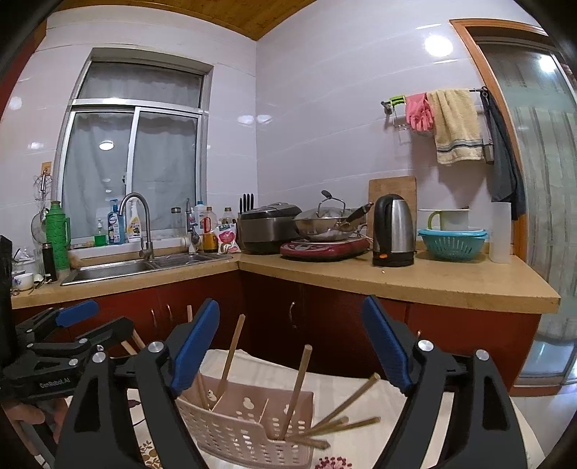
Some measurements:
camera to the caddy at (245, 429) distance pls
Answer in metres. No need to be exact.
0.17 metres.
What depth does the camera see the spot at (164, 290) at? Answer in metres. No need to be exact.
0.73 metres.
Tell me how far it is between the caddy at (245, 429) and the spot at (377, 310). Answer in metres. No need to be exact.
0.21 metres.
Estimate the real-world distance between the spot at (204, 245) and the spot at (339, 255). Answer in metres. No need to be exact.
0.83 metres.
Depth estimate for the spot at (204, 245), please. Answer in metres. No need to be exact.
1.26 metres.
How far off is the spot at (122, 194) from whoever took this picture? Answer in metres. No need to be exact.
1.14 metres.
